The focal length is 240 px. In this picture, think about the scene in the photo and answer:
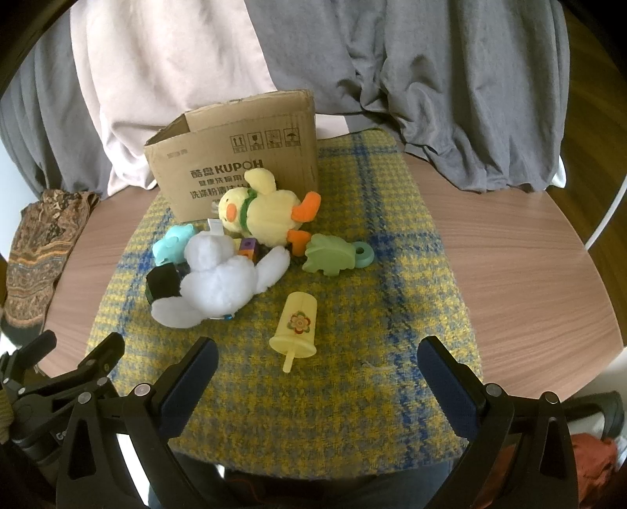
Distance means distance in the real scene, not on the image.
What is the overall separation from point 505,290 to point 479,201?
19.3 centimetres

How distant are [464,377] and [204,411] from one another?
0.751 feet

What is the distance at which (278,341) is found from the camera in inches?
8.10

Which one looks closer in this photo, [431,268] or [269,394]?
[269,394]

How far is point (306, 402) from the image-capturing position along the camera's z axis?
197mm

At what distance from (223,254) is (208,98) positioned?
41.8 centimetres

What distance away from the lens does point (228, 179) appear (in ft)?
0.951

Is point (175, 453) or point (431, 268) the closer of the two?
point (175, 453)

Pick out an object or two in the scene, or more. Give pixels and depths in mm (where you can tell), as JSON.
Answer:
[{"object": "cardboard box", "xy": [235, 157], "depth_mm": 262}, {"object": "round wooden table", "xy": [528, 254]}, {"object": "yellow-blue plaid mat", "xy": [352, 371], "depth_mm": 211}, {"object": "teal star toy", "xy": [173, 244], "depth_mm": 296}, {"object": "green toy", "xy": [332, 254], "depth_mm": 246}, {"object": "yellow popsicle toy", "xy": [296, 328], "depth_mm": 207}]

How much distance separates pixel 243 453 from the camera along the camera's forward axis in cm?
16.7

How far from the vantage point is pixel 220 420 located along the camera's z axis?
187mm

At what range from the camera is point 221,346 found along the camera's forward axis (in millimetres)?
233

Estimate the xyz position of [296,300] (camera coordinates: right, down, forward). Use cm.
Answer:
(-1.9, 2.9, 22.8)

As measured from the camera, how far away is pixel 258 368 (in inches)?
8.59

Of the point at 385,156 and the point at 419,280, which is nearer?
the point at 419,280

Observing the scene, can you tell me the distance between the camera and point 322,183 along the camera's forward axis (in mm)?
388

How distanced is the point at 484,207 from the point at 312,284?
1.104 ft

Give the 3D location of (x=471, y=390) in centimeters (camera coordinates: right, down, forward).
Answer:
(5.2, 4.1, 6.1)
